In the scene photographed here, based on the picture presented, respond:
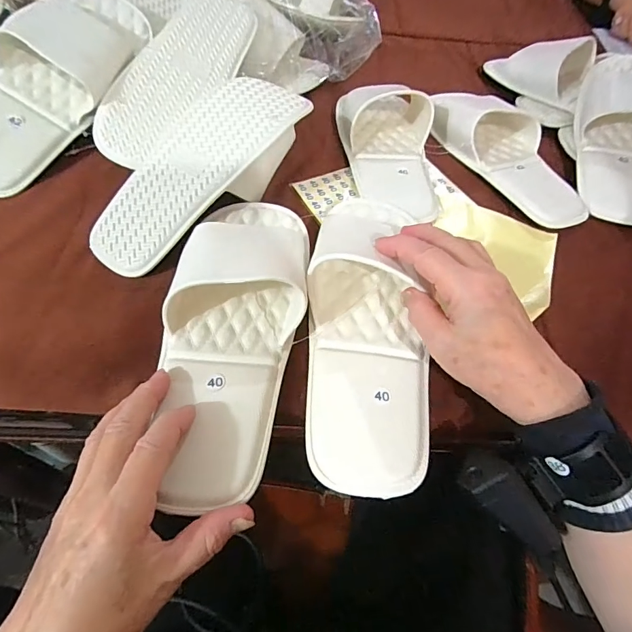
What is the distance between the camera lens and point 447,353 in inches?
9.99

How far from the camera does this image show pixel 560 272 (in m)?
0.380

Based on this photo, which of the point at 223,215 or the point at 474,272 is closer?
the point at 474,272

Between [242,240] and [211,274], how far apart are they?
41 millimetres

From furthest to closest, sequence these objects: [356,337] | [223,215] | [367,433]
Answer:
[223,215], [356,337], [367,433]

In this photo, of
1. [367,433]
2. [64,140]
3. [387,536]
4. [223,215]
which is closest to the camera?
[367,433]

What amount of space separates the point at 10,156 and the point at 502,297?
17.34 inches

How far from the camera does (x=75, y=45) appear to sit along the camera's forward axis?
36.6 centimetres

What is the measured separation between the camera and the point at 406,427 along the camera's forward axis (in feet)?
0.894

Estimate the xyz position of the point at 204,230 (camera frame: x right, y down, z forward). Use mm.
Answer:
(-91, -69, 332)

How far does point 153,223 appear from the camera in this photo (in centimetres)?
33.9

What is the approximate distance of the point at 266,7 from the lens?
483 mm

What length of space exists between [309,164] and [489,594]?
51.9 centimetres

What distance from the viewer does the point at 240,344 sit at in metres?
0.299

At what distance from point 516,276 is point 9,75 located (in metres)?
0.512

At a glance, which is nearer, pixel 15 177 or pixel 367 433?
pixel 367 433

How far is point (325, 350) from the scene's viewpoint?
303 millimetres

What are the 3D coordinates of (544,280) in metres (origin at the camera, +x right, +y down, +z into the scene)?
(0.206, -0.032, 0.368)

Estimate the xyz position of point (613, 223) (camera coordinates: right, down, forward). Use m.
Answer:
(0.307, -0.095, 0.421)

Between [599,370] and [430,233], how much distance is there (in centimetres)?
18.3

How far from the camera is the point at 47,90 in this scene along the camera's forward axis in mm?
398

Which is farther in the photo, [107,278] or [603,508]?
[107,278]

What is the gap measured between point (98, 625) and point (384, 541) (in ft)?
1.356
